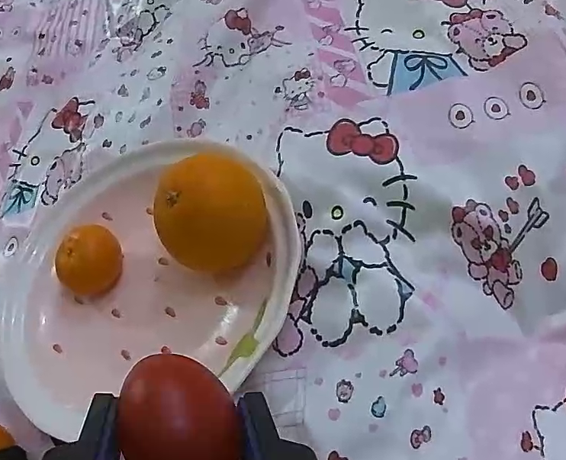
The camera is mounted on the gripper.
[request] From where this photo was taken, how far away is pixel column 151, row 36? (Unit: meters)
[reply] Around 0.40 m
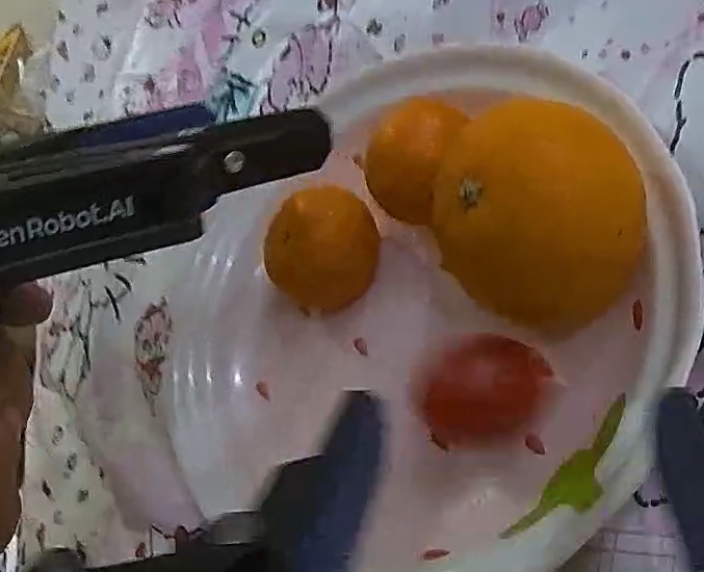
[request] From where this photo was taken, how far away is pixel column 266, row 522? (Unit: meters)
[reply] Around 0.09 m
